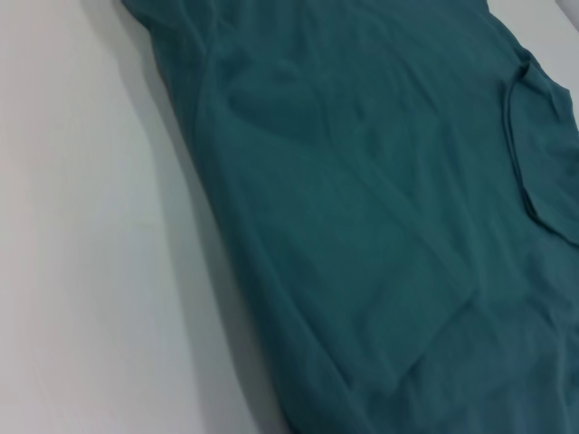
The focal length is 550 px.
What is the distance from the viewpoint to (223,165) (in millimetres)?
251

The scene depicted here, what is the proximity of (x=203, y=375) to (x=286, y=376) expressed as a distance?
3.3cm

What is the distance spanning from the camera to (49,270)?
191 millimetres

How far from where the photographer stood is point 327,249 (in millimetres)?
265

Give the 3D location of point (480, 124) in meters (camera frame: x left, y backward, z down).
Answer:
(-0.156, -0.439, -0.077)

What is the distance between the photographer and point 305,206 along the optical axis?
273 mm

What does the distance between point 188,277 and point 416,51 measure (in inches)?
12.42

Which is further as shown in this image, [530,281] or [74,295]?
[530,281]

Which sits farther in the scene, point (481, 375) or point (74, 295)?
point (481, 375)

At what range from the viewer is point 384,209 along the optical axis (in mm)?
309

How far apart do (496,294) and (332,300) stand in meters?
0.127

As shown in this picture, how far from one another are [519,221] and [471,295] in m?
0.107

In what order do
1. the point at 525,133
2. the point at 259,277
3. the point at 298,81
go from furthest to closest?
1. the point at 525,133
2. the point at 298,81
3. the point at 259,277

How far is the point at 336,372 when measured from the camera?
0.225 meters

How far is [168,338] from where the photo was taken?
20.3 centimetres

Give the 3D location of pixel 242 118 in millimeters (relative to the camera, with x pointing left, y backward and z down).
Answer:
(21, -283, -53)

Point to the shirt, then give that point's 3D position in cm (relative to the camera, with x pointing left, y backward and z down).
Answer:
(362,227), at (-4.1, -29.0, 0.3)

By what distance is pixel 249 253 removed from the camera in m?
0.231
